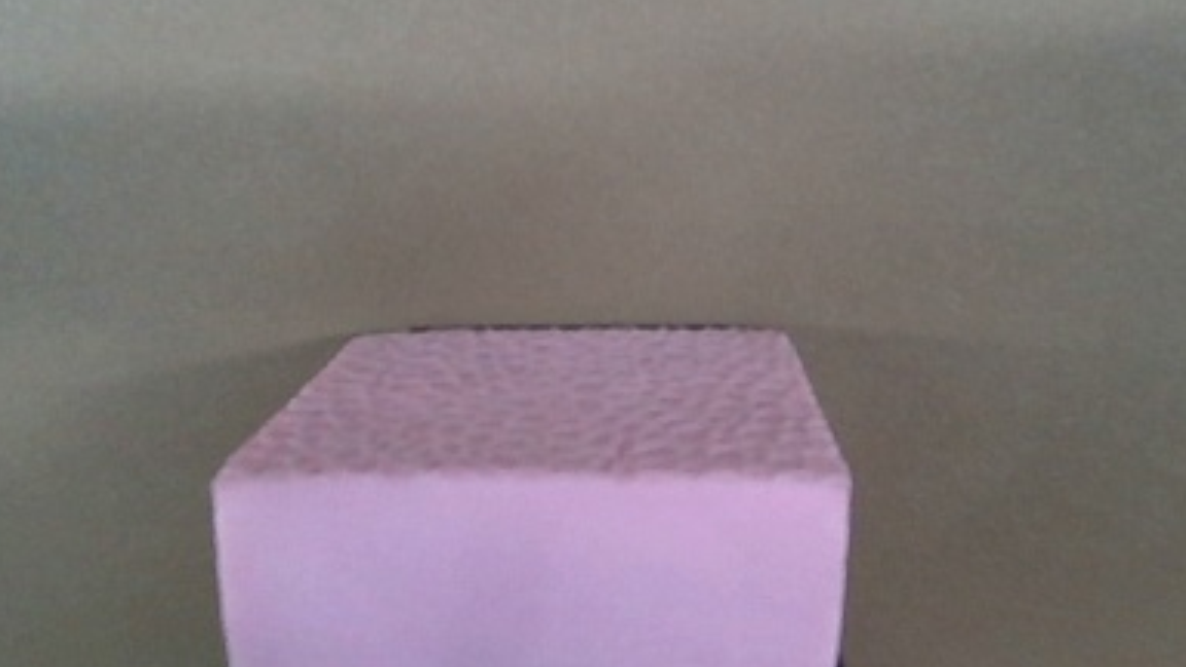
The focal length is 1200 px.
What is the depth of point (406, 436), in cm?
12.4
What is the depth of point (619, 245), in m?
0.17
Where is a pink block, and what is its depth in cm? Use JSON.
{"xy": [532, 563], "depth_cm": 11.3}
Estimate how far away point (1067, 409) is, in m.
0.17
